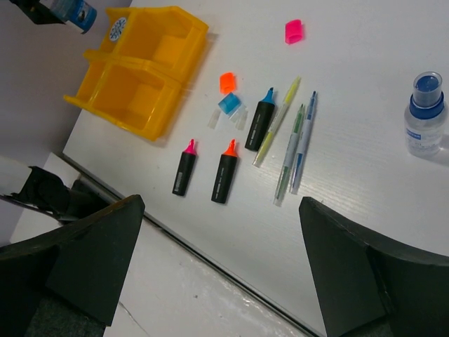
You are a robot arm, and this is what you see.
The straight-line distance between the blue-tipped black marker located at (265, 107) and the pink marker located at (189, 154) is 5.9 in.
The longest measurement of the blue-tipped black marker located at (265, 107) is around 3.9 in.
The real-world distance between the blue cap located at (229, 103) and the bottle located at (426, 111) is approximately 11.4 in.
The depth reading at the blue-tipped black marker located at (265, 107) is 15.9 in.
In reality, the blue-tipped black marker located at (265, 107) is 1.0 in wide.
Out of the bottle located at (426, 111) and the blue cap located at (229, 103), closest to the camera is the bottle.
